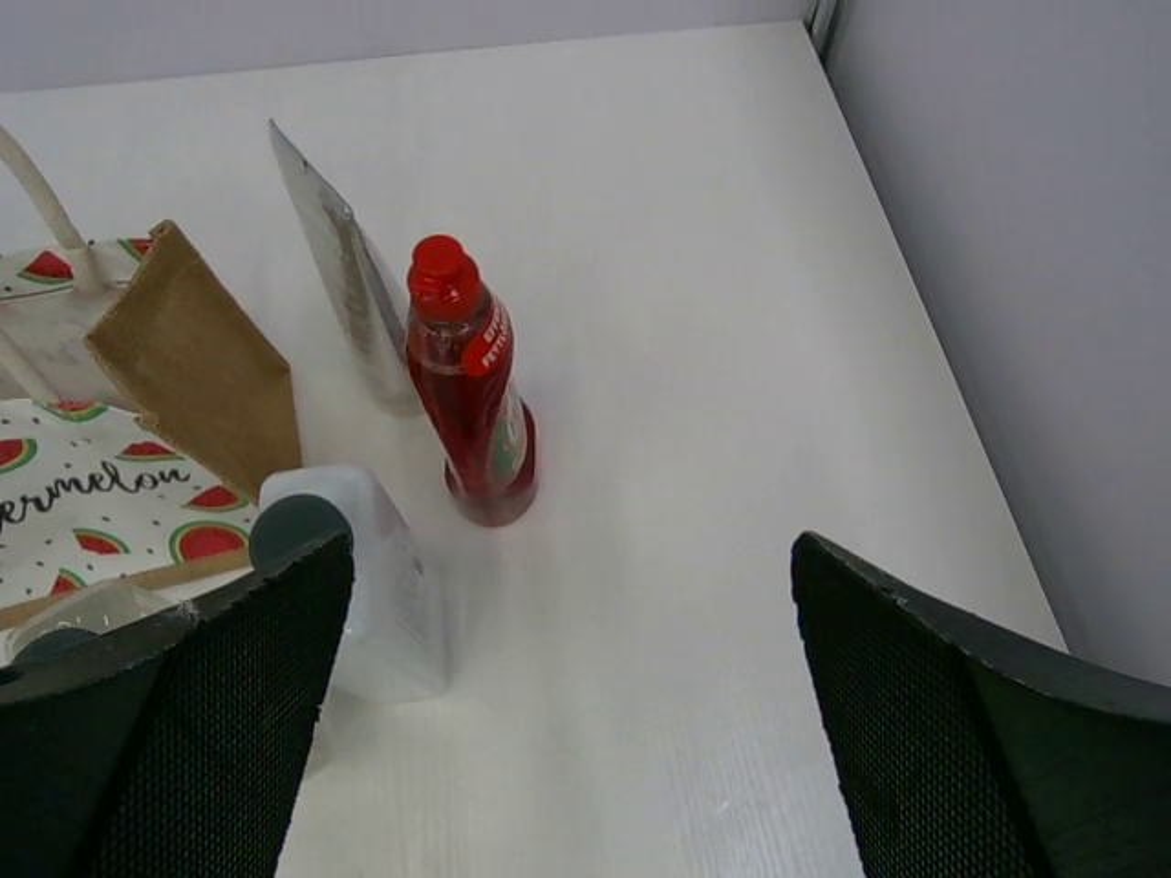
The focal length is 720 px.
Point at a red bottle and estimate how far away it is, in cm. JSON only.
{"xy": [458, 324], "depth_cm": 29.5}
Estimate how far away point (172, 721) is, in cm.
8.3
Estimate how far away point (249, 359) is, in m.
0.43
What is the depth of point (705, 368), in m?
0.50
